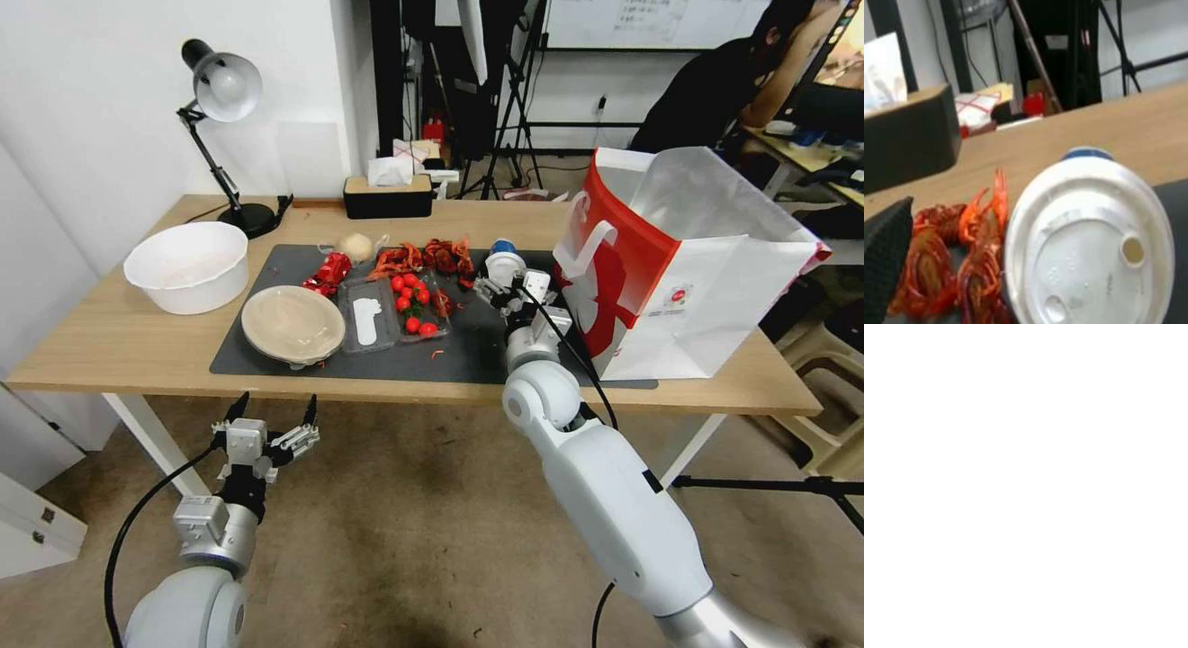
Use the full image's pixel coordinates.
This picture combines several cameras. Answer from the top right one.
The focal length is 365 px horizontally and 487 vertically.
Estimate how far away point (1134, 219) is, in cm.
18.2
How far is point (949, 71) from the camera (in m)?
1.15
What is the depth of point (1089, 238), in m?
0.18
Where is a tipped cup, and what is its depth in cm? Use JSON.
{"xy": [1089, 271], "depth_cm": 18.5}
